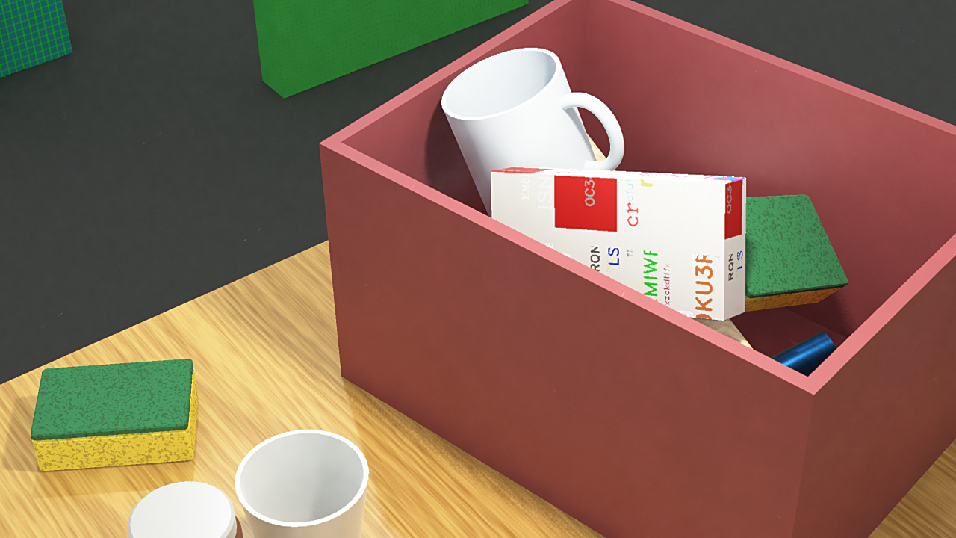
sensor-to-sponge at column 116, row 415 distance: 1.2 m
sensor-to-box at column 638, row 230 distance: 1.1 m
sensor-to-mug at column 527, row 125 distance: 1.1 m
